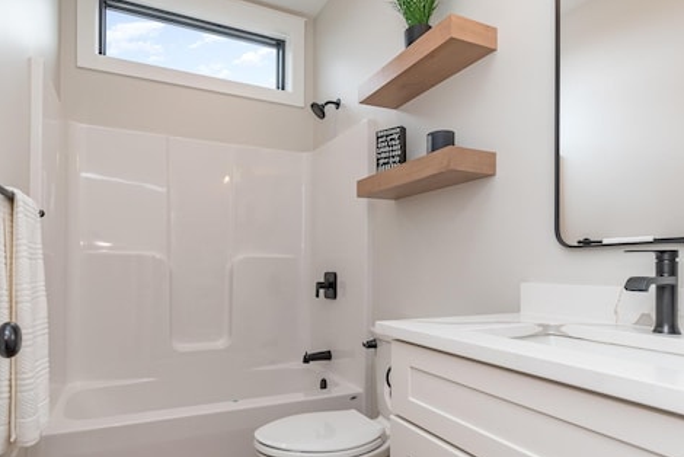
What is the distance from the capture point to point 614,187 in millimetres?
1117

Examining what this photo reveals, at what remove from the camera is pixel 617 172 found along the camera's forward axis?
43.8 inches

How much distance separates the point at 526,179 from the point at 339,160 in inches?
48.3

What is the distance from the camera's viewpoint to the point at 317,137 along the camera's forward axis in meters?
2.83

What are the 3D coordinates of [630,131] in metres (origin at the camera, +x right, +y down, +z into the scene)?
(0.71, -0.23, 1.10)

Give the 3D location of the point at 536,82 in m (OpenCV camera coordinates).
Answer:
(0.58, -0.43, 1.33)

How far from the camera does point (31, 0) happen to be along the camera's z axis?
5.15 feet

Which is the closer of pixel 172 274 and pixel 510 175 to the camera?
pixel 510 175

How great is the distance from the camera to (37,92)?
1.56 metres

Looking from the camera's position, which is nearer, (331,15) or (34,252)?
(34,252)

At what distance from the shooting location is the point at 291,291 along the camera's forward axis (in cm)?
270

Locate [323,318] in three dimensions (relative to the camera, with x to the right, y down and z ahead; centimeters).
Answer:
(-12, 56, 251)

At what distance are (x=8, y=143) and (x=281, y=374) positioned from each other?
1.90 meters

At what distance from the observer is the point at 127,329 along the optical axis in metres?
2.22

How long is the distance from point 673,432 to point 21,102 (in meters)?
1.92

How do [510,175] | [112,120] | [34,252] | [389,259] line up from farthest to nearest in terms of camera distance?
1. [112,120]
2. [389,259]
3. [510,175]
4. [34,252]

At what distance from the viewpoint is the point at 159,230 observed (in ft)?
7.82

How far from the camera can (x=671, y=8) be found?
41.2 inches

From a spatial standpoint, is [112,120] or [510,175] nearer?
[510,175]

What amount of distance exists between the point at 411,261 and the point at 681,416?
1327 millimetres

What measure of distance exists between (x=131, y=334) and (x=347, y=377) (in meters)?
1.25

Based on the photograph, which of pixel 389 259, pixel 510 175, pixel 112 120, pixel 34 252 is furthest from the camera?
pixel 112 120

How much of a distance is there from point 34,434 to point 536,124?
1.64 metres
